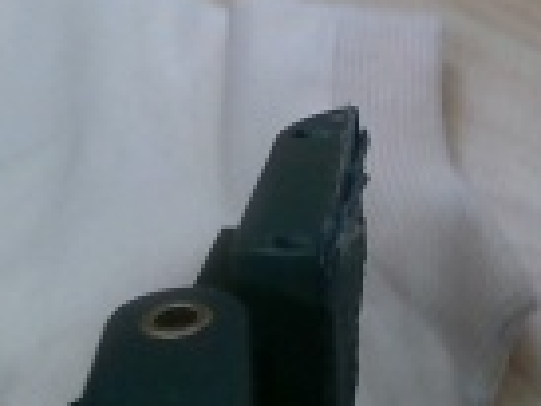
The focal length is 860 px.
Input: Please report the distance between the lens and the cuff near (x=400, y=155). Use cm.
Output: 14.2
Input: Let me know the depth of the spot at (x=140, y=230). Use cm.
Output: 15.9
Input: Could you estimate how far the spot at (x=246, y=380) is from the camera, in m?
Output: 0.064
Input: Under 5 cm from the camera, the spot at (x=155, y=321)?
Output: nope
